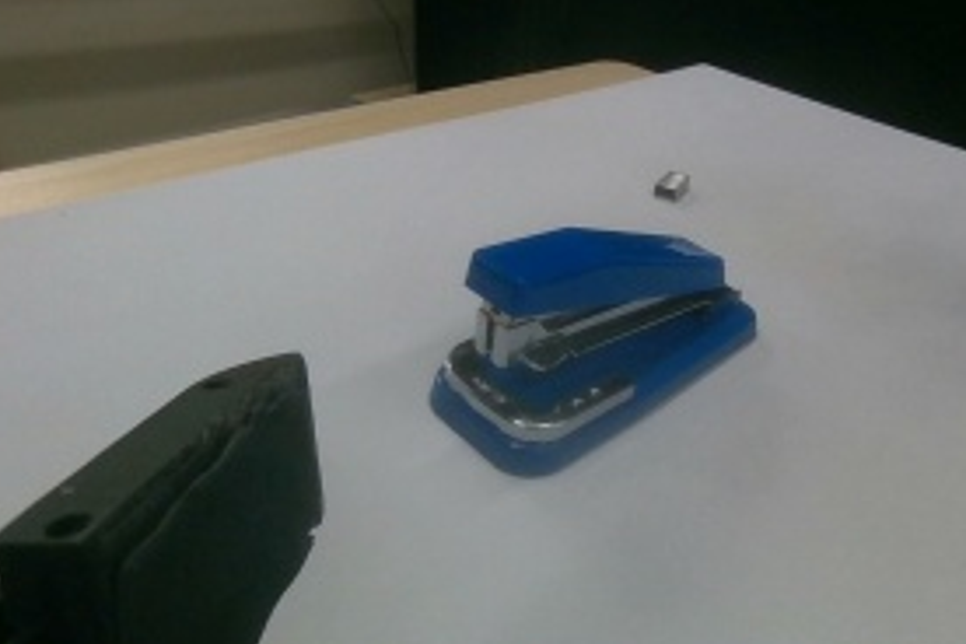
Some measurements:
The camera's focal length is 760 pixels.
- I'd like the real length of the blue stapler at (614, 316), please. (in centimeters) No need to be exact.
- My estimate is 11 cm.
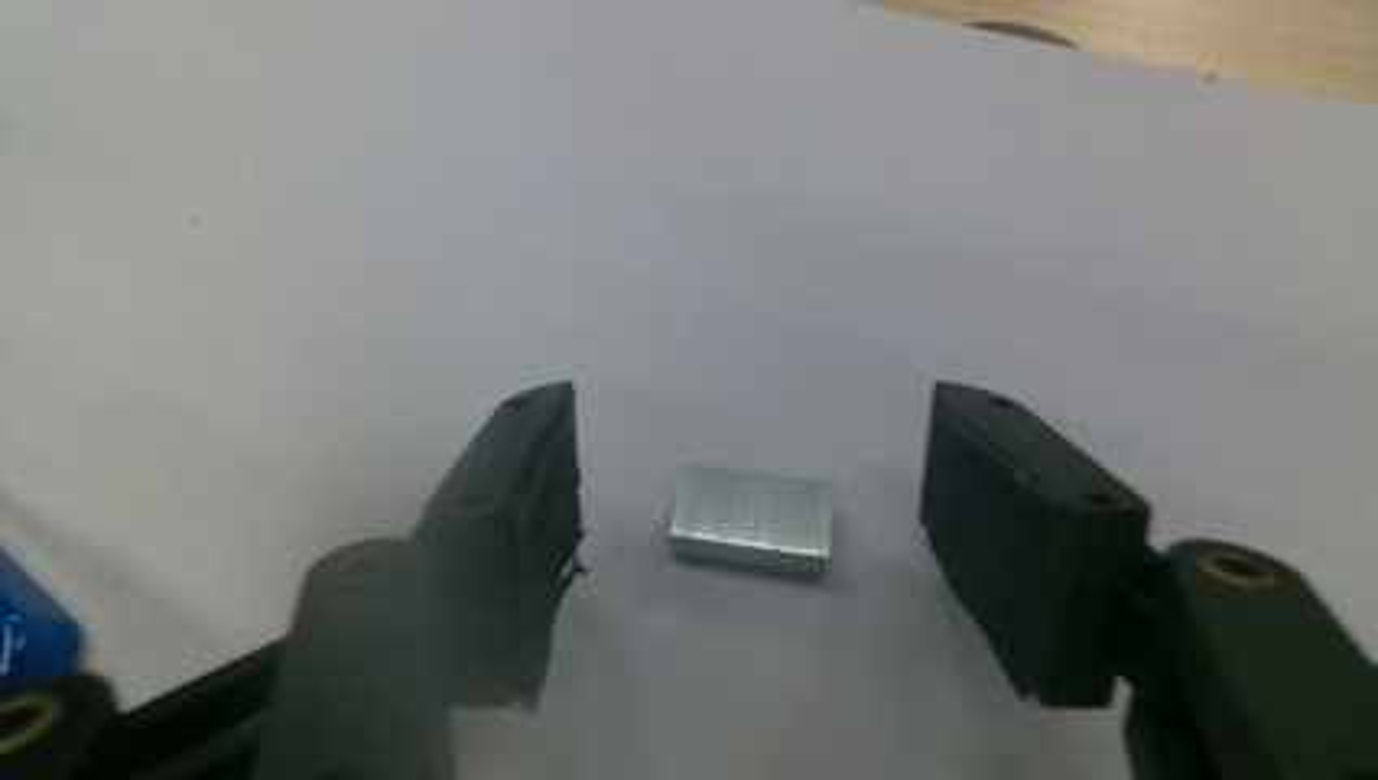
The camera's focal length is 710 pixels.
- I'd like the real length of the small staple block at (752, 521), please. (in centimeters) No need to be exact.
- My estimate is 2 cm.
